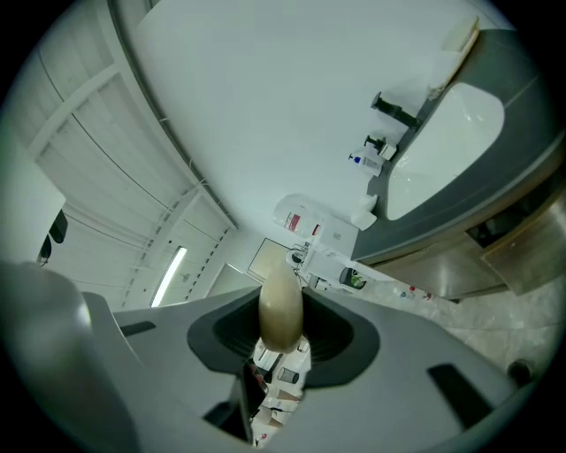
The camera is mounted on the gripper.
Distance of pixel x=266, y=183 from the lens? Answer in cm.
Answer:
Approx. 121.9cm
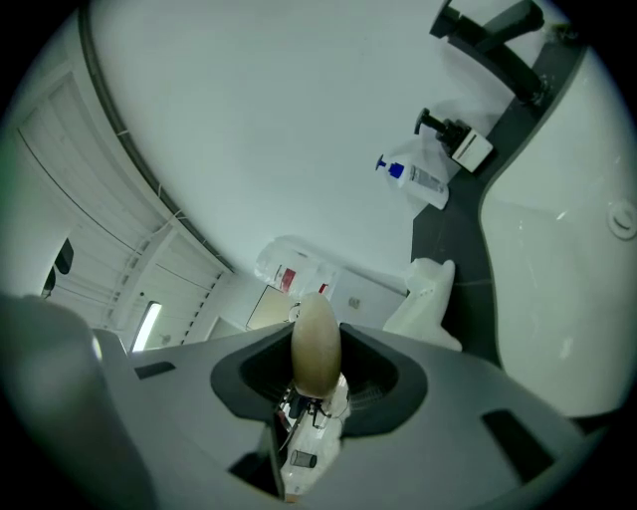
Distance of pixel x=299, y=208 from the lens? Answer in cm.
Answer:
Approx. 58.1cm
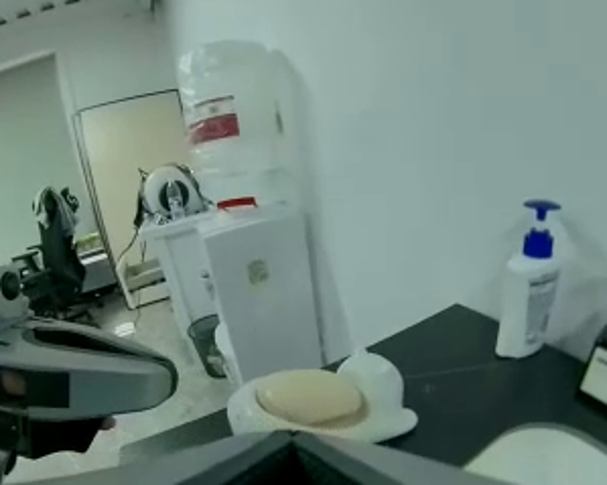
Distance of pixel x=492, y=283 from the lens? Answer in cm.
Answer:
Approx. 37.0cm
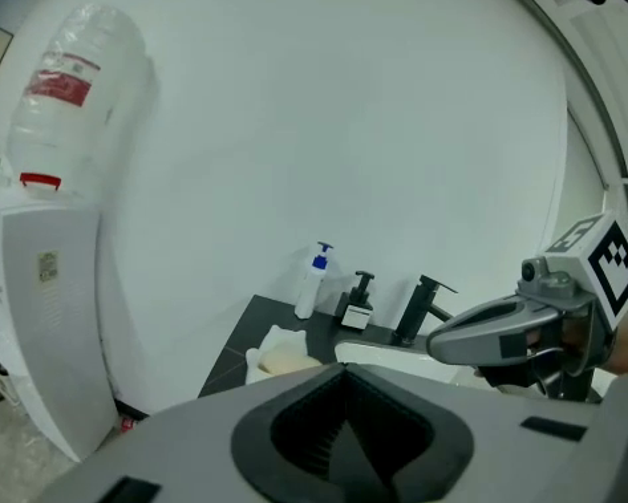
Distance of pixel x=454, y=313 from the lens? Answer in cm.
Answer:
Approx. 52.5cm
